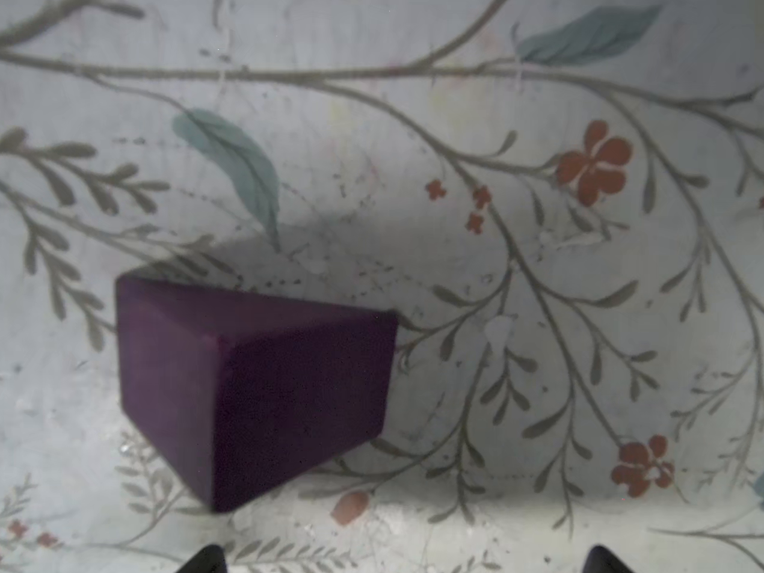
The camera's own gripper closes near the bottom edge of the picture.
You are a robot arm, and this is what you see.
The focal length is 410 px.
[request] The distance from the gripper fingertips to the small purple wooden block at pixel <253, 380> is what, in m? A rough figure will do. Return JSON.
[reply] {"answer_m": 0.06}
